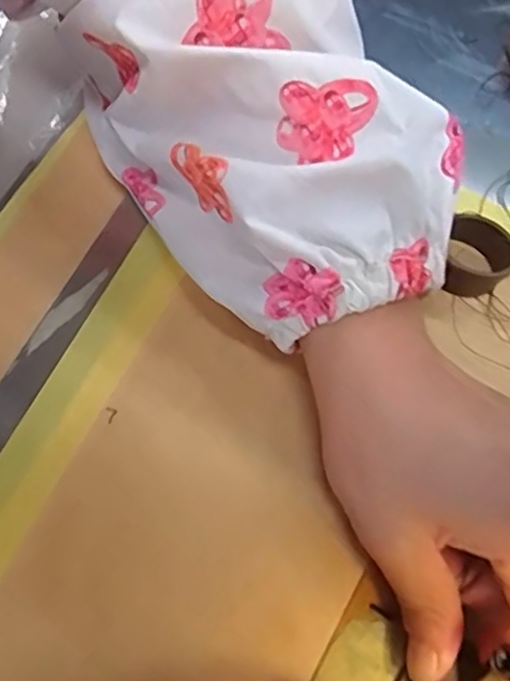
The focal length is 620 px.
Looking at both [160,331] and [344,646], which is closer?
[344,646]

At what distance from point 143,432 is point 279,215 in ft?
0.31

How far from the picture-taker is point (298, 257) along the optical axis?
19.5 cm

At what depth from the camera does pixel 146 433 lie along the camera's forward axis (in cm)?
22.8

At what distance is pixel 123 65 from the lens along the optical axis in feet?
0.74

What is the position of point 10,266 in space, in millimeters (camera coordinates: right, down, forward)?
(-98, -29, 244)

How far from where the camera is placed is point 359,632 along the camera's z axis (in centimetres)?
21.2

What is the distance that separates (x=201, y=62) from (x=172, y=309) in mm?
90

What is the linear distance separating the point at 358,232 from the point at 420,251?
23 mm

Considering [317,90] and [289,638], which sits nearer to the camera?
[317,90]

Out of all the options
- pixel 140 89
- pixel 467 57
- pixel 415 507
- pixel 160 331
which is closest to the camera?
pixel 415 507

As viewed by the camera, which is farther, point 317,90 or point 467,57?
point 467,57

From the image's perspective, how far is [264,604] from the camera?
0.21m

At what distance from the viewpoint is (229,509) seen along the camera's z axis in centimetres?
22.3

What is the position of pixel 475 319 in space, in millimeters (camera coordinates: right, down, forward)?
(85, -7, 254)

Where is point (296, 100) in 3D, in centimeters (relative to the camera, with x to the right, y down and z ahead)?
(1.1, -6.9, 18.9)

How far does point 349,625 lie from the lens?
213 mm

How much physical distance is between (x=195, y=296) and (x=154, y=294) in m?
0.02

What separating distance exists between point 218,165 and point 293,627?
0.16 meters

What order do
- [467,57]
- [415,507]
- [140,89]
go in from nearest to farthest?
[415,507] → [140,89] → [467,57]

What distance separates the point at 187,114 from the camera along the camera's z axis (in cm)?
20.7

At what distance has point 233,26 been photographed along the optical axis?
20.1 centimetres
